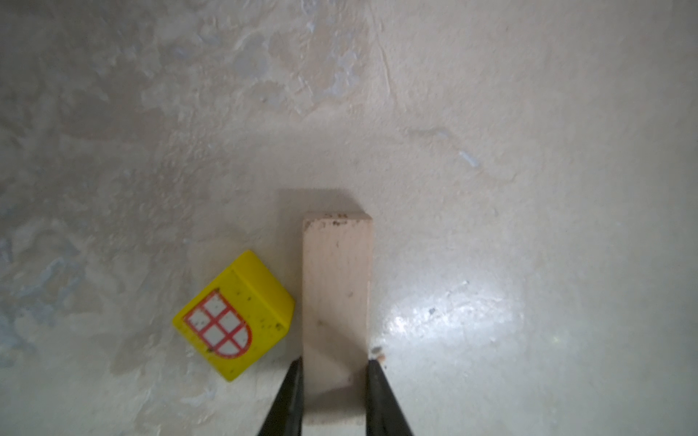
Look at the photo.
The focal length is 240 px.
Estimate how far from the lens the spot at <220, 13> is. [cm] Maybe 8.7 centimetres.
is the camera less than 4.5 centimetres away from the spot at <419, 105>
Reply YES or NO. NO
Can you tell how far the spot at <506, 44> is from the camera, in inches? Around 3.6 inches.
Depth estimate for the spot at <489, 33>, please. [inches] It's 3.6 inches away.
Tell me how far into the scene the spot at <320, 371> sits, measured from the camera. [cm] Roughly 8.7 centimetres.
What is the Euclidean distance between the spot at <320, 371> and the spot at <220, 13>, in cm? The distance is about 12.4 centimetres.
